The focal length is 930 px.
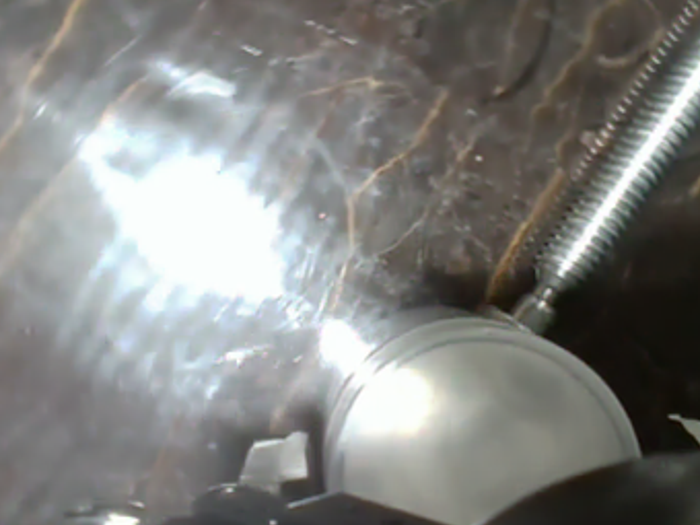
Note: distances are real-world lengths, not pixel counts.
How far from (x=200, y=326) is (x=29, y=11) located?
106mm

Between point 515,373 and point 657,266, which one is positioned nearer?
point 515,373

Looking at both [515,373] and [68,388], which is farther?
[68,388]

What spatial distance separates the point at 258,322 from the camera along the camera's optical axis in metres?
0.273

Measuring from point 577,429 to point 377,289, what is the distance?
0.085 m

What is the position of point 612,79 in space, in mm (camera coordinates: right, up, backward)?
(78, 54, -279)

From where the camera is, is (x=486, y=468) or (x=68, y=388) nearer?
(x=486, y=468)

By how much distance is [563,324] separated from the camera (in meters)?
0.276

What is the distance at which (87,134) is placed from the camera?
0.887 feet

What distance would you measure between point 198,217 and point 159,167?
0.019 metres

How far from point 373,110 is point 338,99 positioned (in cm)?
1.1

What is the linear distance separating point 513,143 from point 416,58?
38mm

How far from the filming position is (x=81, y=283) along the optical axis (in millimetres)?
270

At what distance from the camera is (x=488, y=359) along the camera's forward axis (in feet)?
0.665

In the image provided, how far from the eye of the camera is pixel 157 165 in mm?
271

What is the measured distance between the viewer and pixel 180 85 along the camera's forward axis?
272mm

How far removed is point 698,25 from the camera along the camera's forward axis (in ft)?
0.901

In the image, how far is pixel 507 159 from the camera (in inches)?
10.89

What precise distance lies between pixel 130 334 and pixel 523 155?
0.127 m

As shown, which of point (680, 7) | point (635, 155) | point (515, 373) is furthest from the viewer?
point (680, 7)

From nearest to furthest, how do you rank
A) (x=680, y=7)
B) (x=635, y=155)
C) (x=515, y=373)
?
(x=515, y=373), (x=635, y=155), (x=680, y=7)

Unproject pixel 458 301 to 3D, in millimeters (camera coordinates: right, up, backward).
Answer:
(32, -11, -276)

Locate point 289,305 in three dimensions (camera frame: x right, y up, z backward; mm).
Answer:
(-18, -13, -273)
